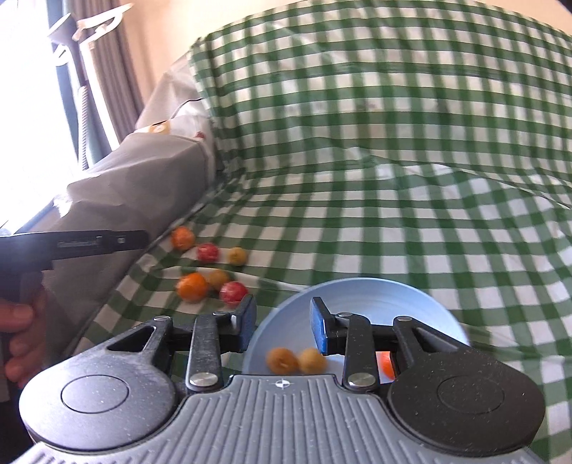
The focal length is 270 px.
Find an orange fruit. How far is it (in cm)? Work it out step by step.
Position in the image: (191, 287)
Edge pixels: (186, 275), (199, 301)
Span in the image = sqrt((199 - 186)^2 + (301 - 275)^2) = 29 px
Actual span ≈ 3.5 cm
Depth = focal length * actual span / span in the image = 270 * 3.5 / 29 = 32.6 cm
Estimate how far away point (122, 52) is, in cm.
69.7
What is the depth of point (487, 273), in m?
0.262
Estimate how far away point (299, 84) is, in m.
0.516
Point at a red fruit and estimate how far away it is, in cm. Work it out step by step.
Position in the image: (233, 292)
Edge pixels: (224, 302), (240, 283)
Span in the image = sqrt((240 - 224)^2 + (302 - 283)^2) = 25 px
Actual span ≈ 2.9 cm
Depth = focal length * actual span / span in the image = 270 * 2.9 / 25 = 31.3 cm
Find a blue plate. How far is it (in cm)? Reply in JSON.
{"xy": [380, 300], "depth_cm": 26.1}
